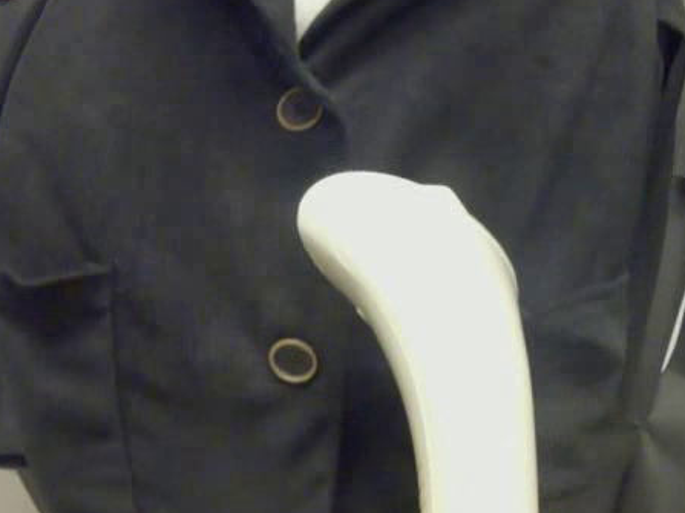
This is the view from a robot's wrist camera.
### How far is the jacket located at (210, 225) from me, looking through this camera?
~0.216 m

### What's the range from the camera to the garment steamer located at (458, 398)?
~0.116 m

### Distance of pixel (416, 307) from camera < 0.2 m?
Yes

